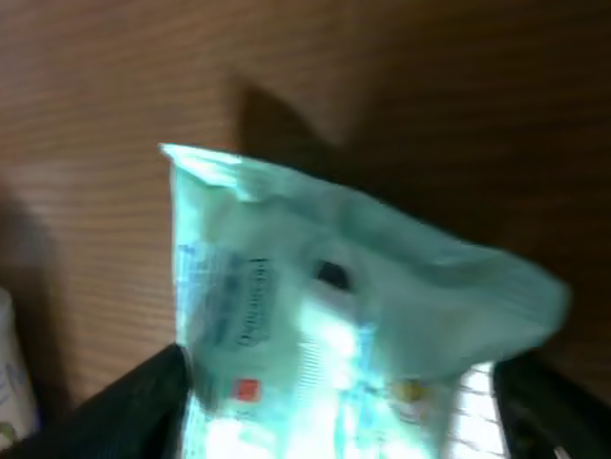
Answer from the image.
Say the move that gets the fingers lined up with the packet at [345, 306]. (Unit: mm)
right by 2 mm; up by 24 mm
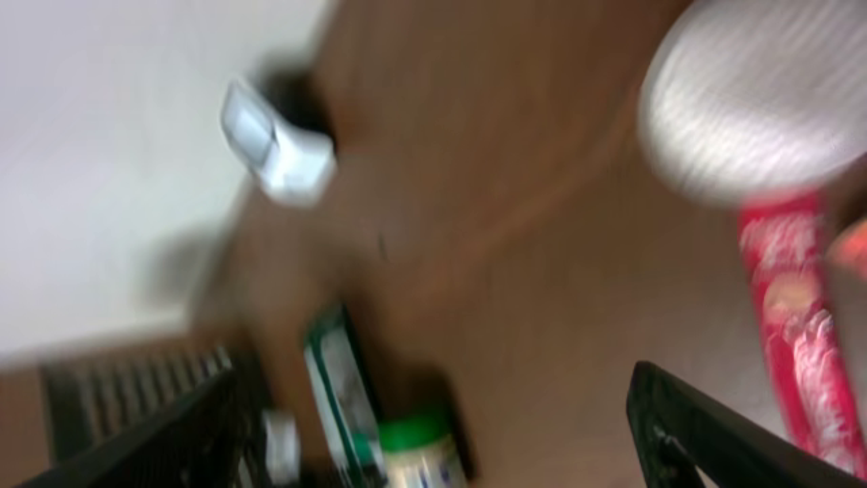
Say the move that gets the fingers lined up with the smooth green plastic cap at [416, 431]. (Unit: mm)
left by 13 mm; down by 247 mm
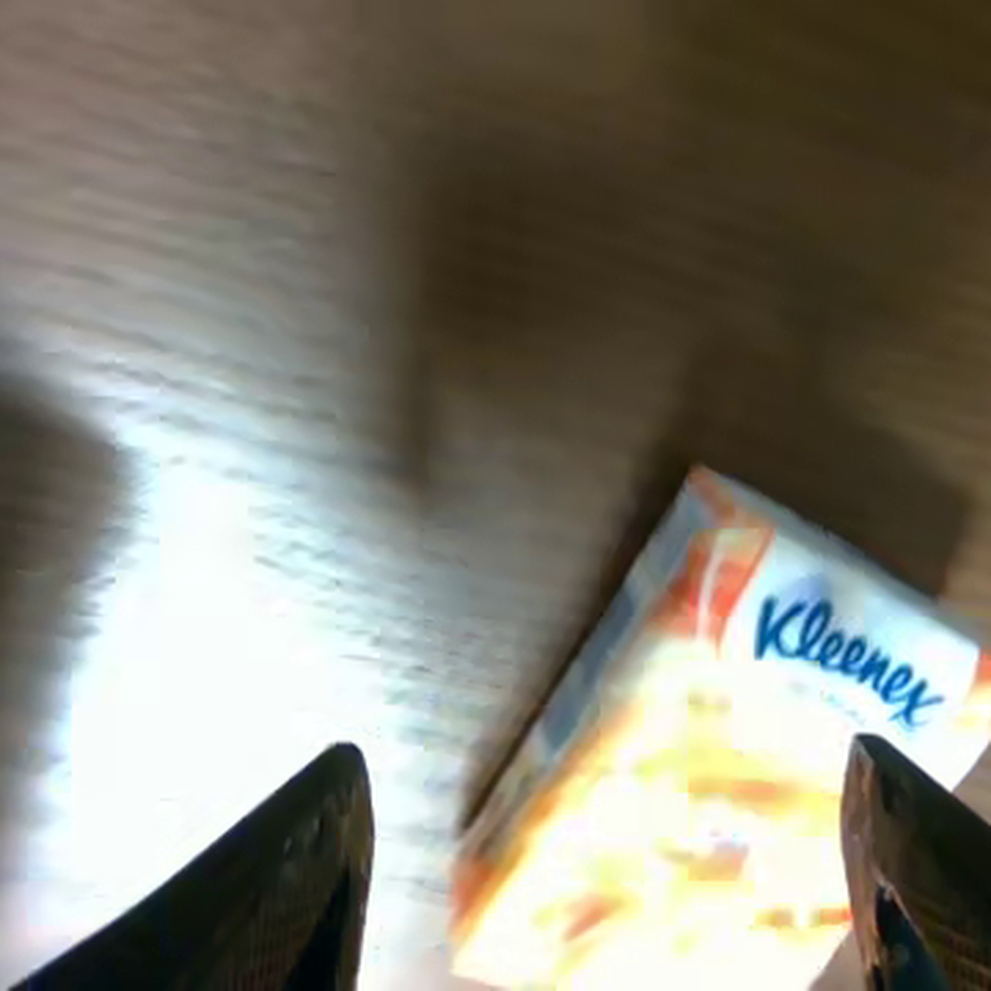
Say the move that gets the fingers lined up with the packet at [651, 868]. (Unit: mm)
right by 9 mm; down by 34 mm
